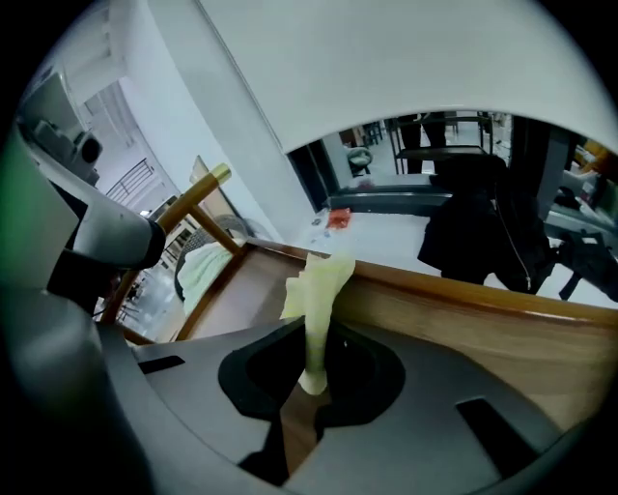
Operator: Between the spot at 245,292 and the spot at 237,150, what's closest to the camera? Reply in plain English.
Robot: The spot at 245,292 is nearer.
Operator: Guess how far the spot at 369,319 is from the lens. Reply in plain English.
Robot: Approximately 9.6 centimeters.
Operator: depth of the spot at 331,119
Reply in plain English.
Robot: The depth is 34.8 centimeters.
Operator: Please compare the spot at 433,156 and the spot at 389,272 and say which is nearer to the camera. Reply in plain English.
Robot: It's the spot at 389,272.
Operator: How much distance lies between the spot at 369,319 and the spot at 389,272, point to point? Reply in plain English.
Robot: My estimate is 3.7 centimeters.
Operator: What's the length of the vector from the spot at 433,156 to the spot at 228,124? Reply in plain English.
Robot: About 118.9 centimeters apart.
Operator: Give me the depth of the spot at 228,124. Reply in plain English.
Robot: Somewhere near 37.8 centimeters.
